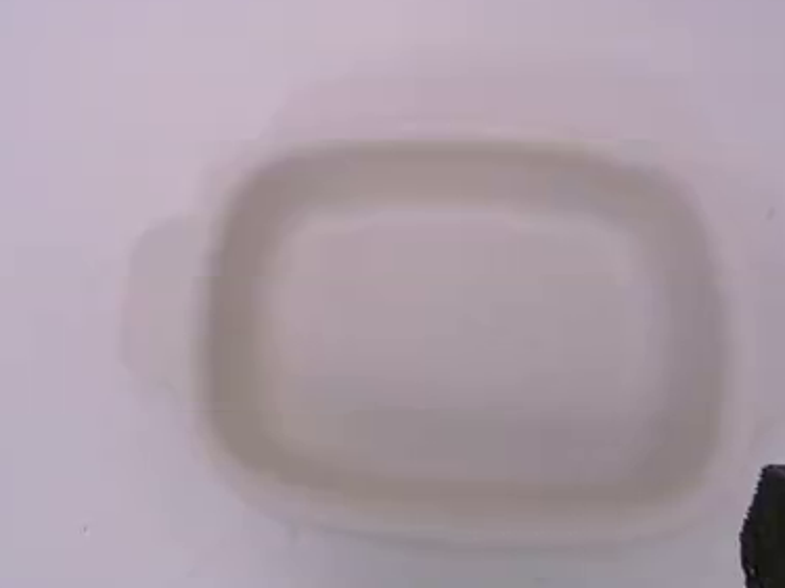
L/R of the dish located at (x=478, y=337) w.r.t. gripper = right
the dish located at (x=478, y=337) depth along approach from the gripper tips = 20.1cm
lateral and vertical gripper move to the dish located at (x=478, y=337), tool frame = right 4.8cm, then down 11.0cm
